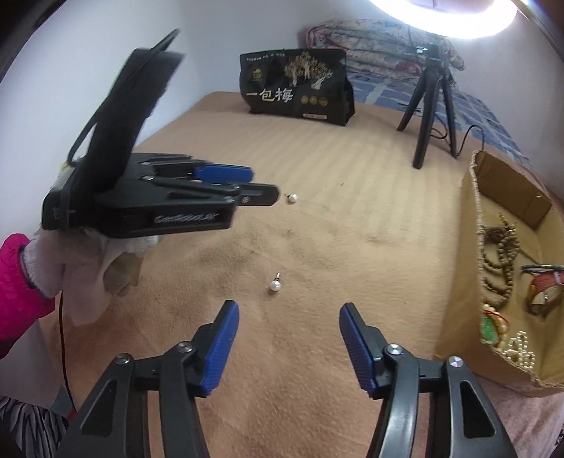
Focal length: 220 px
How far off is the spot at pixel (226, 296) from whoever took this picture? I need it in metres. 0.178 metres
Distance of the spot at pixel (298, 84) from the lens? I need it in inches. 14.0 inches
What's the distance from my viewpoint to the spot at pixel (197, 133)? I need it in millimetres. 419 millimetres
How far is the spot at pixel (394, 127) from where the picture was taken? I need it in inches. 14.2 inches
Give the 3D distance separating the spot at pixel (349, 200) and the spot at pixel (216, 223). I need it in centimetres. 16.0 centimetres
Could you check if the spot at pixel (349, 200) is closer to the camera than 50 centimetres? yep
